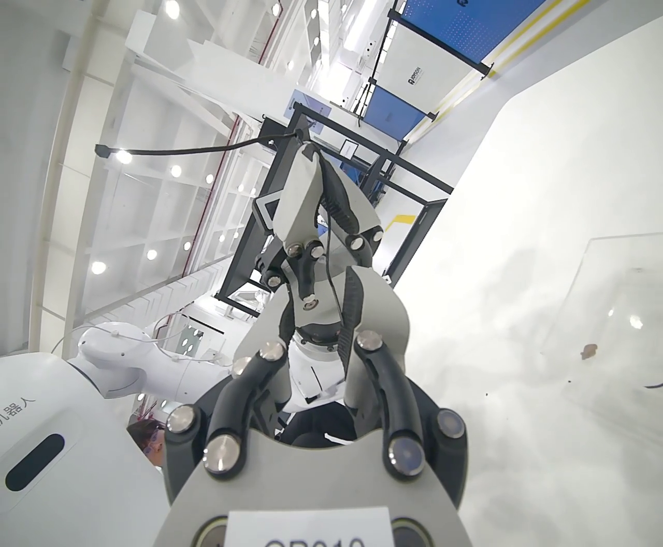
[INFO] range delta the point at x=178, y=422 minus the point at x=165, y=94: -2730 millimetres
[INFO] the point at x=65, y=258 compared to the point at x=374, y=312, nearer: the point at x=374, y=312
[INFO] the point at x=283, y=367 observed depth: 81 millimetres
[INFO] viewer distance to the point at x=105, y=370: 419 millimetres
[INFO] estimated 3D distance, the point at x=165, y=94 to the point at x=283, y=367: 3893 millimetres
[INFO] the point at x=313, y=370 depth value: 265 millimetres
